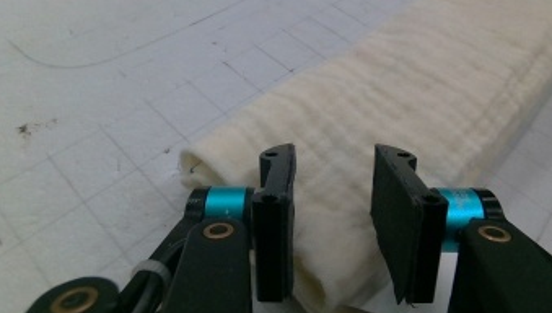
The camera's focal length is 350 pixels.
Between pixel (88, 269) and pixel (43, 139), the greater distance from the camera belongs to pixel (43, 139).
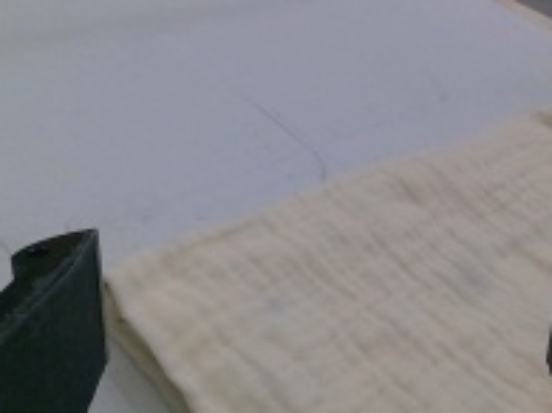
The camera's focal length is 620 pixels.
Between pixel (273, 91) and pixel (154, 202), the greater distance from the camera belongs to pixel (273, 91).
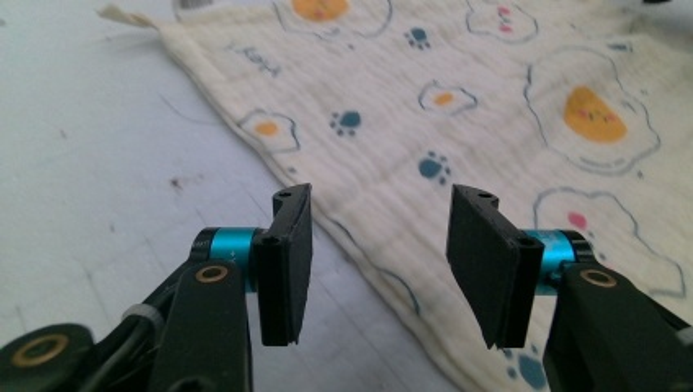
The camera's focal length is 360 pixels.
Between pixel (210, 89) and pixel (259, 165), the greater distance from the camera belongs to pixel (210, 89).
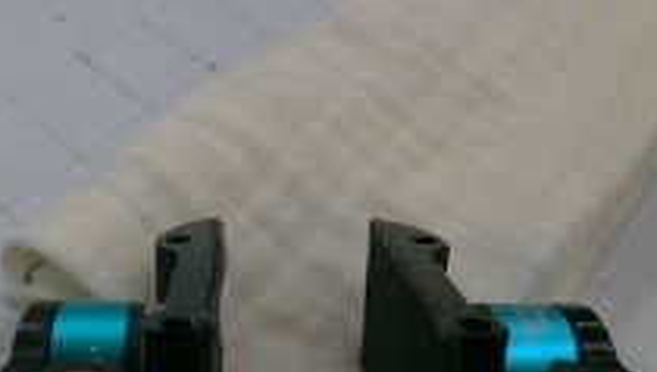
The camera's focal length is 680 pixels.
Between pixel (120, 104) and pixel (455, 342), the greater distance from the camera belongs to pixel (120, 104).
